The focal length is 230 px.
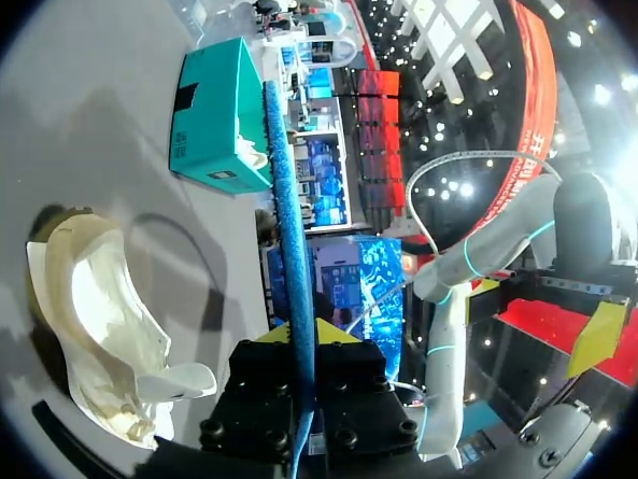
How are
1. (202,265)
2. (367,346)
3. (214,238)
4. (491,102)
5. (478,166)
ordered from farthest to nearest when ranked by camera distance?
(478,166) > (491,102) > (214,238) > (202,265) > (367,346)

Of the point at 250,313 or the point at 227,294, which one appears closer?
the point at 227,294

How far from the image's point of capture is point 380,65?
5618 millimetres

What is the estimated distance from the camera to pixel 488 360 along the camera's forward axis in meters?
3.509

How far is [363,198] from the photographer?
6.557 metres

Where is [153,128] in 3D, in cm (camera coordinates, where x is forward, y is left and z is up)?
(27.7, 28.2, 18.8)

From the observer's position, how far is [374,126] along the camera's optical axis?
244.32 inches

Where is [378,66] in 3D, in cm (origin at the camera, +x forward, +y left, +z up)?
(557.4, -190.1, 555.2)

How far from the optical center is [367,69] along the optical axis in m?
5.646

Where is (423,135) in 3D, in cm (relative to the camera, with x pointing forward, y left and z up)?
(556.6, -299.9, 299.2)

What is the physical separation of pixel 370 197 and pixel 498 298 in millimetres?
6662

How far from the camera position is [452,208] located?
4.934 metres

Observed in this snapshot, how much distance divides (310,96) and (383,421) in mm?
7631

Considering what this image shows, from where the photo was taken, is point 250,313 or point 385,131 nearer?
point 250,313

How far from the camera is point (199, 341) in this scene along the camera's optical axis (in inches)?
15.38

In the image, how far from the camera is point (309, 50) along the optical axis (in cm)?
437.9

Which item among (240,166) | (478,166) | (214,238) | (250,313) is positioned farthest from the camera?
(478,166)

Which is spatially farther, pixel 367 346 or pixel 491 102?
pixel 491 102

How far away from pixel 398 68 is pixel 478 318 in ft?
26.348

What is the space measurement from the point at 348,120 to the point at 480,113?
156.13 inches

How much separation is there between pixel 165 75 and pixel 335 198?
640.9 centimetres

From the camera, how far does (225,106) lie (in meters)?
0.332

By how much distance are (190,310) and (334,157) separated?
6.676 m
